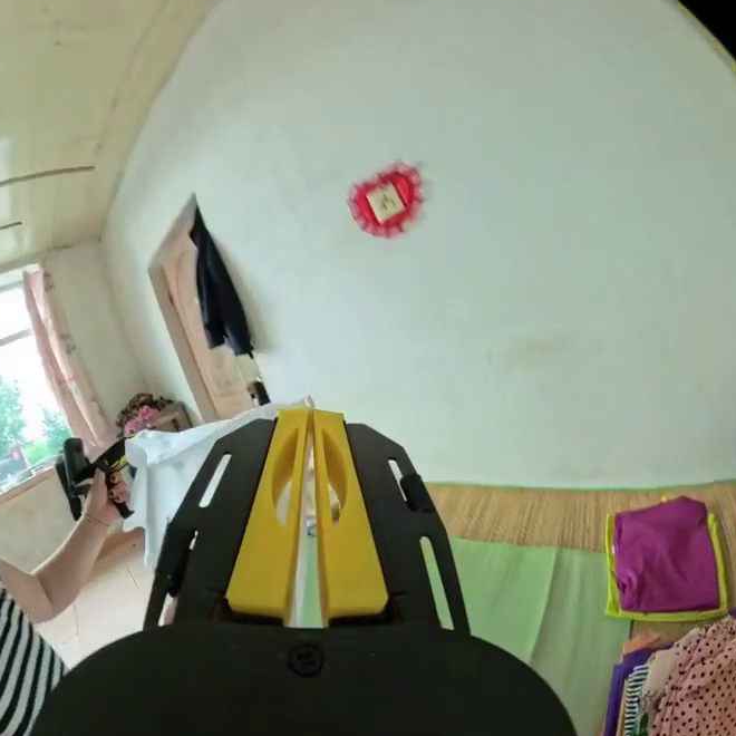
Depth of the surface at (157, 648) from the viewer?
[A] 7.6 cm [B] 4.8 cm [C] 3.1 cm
C
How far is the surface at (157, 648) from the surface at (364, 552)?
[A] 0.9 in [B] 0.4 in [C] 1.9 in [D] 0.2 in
C
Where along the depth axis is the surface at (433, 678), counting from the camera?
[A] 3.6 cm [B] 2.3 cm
A
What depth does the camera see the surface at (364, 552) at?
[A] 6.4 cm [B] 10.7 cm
A
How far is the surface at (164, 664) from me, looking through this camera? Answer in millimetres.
28 mm
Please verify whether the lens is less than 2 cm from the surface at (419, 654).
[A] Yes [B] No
B
